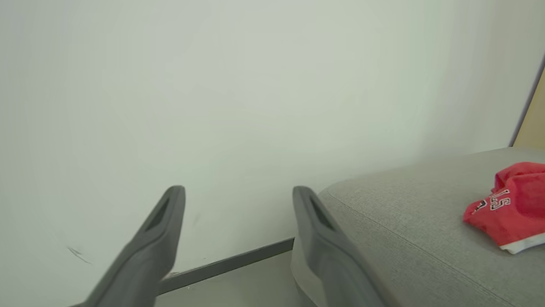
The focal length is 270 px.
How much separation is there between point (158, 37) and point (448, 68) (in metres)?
0.994

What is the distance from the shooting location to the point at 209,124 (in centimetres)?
60.0

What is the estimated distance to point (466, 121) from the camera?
1246mm

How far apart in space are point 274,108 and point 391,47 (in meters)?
0.417

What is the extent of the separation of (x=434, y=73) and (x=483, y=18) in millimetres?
298

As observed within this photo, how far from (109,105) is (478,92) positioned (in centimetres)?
139.6

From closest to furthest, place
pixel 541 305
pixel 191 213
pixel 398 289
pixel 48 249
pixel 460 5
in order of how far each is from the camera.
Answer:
1. pixel 541 305
2. pixel 398 289
3. pixel 48 249
4. pixel 191 213
5. pixel 460 5

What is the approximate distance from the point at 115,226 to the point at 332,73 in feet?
2.131

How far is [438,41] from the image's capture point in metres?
0.940

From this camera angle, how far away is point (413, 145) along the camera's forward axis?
3.549 feet

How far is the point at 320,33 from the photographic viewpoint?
0.679m

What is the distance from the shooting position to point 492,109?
1.338m

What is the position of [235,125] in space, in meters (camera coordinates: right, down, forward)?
(-0.088, -0.066, 0.636)

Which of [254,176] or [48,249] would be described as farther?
[254,176]

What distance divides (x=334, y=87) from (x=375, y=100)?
7.13 inches

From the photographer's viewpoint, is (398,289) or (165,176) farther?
(165,176)

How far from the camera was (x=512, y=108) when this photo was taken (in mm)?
1460

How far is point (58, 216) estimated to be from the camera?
475mm

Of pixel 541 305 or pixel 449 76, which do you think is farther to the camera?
pixel 449 76

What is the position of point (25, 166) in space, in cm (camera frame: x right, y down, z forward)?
(-43.4, 2.1, 42.4)

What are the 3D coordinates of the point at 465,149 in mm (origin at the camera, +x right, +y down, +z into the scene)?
(899, -18, 1332)

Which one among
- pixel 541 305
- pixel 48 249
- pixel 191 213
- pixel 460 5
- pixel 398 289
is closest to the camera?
pixel 541 305

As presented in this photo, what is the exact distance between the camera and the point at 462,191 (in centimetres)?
52.1
